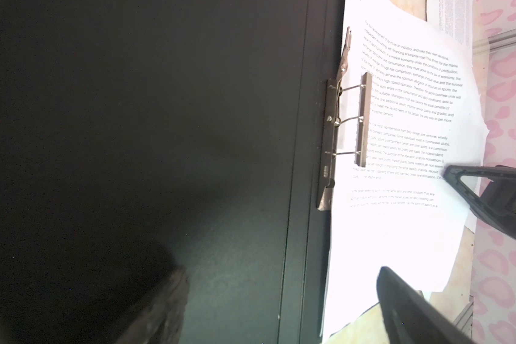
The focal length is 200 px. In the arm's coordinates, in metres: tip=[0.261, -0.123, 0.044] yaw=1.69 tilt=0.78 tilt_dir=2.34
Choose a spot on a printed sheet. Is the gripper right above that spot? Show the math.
Printed sheet: at (401, 232)
Where the gripper would land: (244, 251)
Error right in the image ≈ 0.213 m
Error up in the image ≈ -0.036 m (measured in the arm's xy plane; from this camera angle, the point appears above the landing spot)
Image right, in the arm's axes = (cos(yaw), sin(yaw)) = (cos(1.69), sin(1.69)) = (-0.119, 0.993)
Image up, in the arm's axes = (-sin(yaw), cos(yaw)) = (-0.993, -0.119)
Move = error right × image right + error up × image up = 0.213 × (-0.119, 0.993) + (-0.036) × (-0.993, -0.119) = (0.010, 0.216) m
Target = tip + move = (0.261, -0.123) + (0.010, 0.216) = (0.271, 0.093) m
Distance to move = √(0.010² + 0.216²) = 0.216 m
Lined up (within 0.02 m)? 0.216 ≥ 0.02, so no
